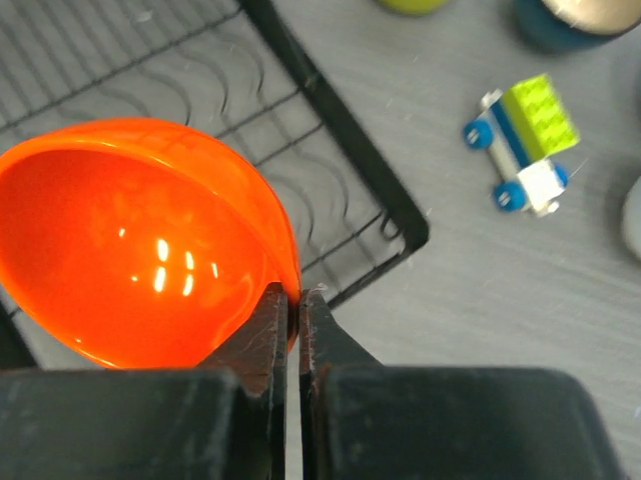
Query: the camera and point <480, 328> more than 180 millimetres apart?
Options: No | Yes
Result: Yes
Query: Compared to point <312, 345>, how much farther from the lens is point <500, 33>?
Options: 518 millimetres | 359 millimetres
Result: 359 millimetres
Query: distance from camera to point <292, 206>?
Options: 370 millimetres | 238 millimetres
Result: 370 millimetres
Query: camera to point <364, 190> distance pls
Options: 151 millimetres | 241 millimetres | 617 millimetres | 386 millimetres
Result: 386 millimetres
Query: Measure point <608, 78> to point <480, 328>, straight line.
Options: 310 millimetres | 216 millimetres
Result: 310 millimetres
